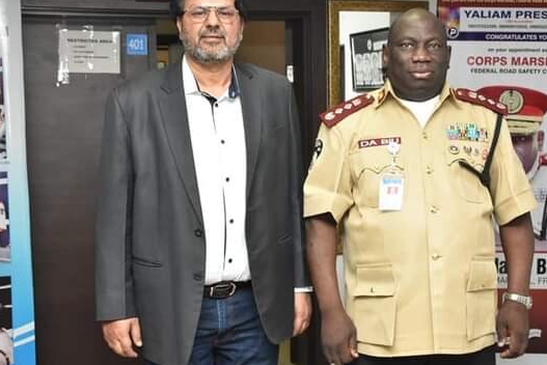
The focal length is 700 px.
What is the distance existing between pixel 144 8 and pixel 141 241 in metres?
1.84

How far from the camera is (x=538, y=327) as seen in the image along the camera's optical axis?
3278 millimetres

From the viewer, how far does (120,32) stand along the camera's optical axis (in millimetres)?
3407

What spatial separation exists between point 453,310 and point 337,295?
27 cm

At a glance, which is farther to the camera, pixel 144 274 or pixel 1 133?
pixel 1 133

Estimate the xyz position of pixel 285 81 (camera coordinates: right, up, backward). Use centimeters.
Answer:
(3, 27, -188)

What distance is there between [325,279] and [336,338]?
14cm

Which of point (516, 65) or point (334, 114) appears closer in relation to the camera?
point (334, 114)

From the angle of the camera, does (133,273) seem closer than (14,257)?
Yes

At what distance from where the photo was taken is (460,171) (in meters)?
1.66

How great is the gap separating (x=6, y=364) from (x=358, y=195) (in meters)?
2.09

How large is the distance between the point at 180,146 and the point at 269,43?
2428mm

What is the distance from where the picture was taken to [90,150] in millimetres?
3466

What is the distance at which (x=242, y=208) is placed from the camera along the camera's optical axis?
174 centimetres

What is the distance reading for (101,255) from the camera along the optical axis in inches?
67.3

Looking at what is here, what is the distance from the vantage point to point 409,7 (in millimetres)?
3487

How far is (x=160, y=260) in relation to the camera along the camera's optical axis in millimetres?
1712

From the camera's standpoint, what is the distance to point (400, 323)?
1637mm

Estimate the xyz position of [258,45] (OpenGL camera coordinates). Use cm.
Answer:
(-8, 80, -405)

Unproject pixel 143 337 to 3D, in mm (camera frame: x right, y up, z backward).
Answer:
(-320, -383, -1750)

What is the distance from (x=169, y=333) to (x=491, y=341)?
0.78 metres
